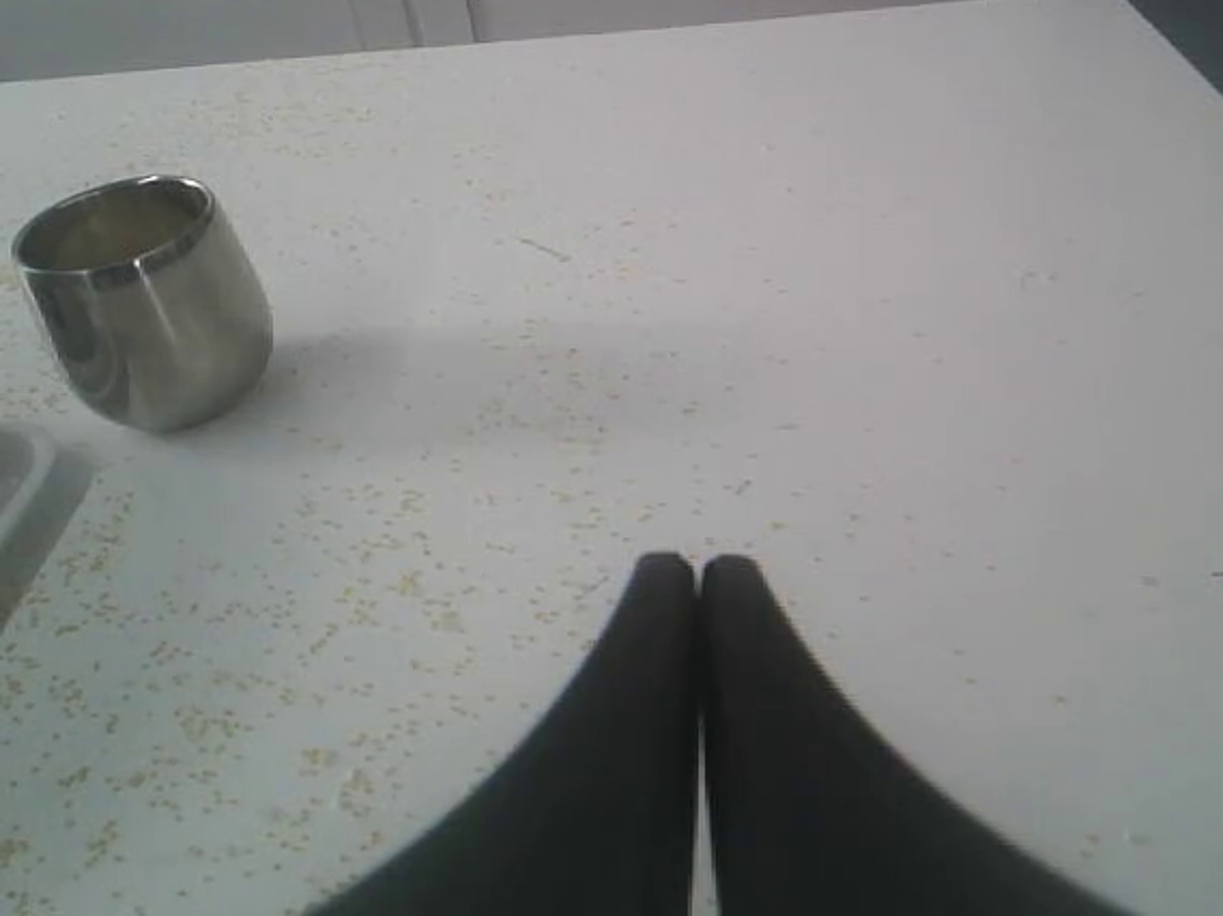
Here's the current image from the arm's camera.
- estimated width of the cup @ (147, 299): 72 millimeters
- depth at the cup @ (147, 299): 361 millimeters
